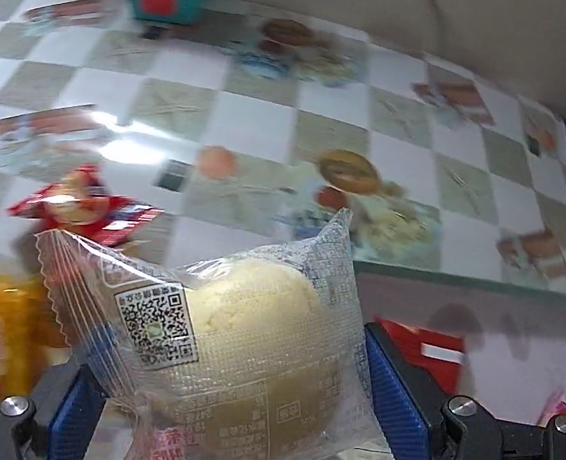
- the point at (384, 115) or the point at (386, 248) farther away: the point at (384, 115)
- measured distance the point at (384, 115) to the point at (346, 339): 290 mm
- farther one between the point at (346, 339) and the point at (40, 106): the point at (40, 106)
